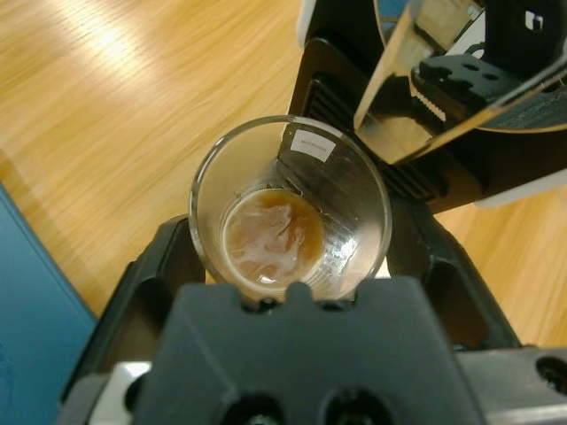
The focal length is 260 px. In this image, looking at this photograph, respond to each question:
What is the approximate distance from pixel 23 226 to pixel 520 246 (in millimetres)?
395

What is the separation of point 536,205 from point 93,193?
1.299 feet

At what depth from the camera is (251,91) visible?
0.22 meters

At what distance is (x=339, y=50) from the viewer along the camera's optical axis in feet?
0.27

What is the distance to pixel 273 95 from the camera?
0.22 meters

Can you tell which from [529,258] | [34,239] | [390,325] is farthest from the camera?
[529,258]

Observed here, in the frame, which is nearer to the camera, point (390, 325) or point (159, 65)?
point (390, 325)

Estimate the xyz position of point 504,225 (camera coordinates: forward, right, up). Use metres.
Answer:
(0.251, 0.206, 0.004)

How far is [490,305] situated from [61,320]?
20.8 centimetres

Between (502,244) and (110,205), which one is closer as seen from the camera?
(110,205)

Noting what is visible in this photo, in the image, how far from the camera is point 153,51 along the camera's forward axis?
8.14 inches

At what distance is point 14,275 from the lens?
153mm

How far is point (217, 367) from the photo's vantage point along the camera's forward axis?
0.04 metres

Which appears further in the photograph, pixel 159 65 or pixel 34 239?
pixel 159 65

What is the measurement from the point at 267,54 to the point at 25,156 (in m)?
0.20

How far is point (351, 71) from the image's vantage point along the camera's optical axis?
0.277 ft

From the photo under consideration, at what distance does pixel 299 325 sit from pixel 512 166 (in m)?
0.09

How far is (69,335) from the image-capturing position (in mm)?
153

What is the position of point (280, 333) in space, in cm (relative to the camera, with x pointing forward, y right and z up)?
(4.8, -0.2, -1.9)

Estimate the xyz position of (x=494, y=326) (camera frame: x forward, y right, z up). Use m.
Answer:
(0.060, 0.048, -0.022)

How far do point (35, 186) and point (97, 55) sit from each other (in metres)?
0.11

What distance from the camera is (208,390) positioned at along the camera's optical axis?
42 millimetres

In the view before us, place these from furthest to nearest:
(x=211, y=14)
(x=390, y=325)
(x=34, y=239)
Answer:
(x=211, y=14) > (x=34, y=239) > (x=390, y=325)
